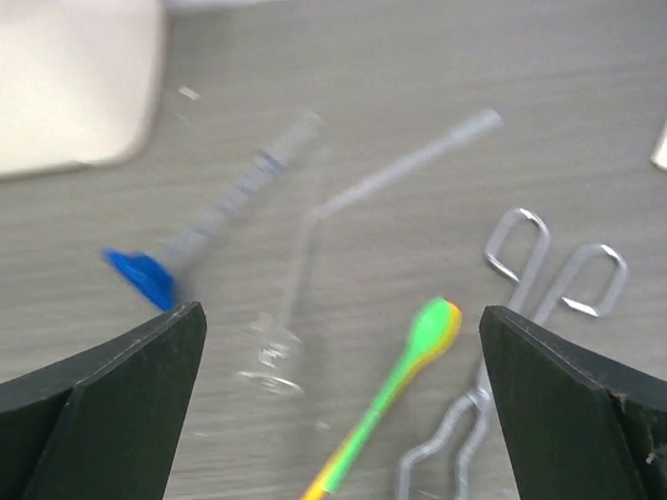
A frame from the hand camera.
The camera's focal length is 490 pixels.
Q1. what sideways move puts the gripper in line with the white bin near (63, 33)?
A1. Looks like 16.1 centimeters left.

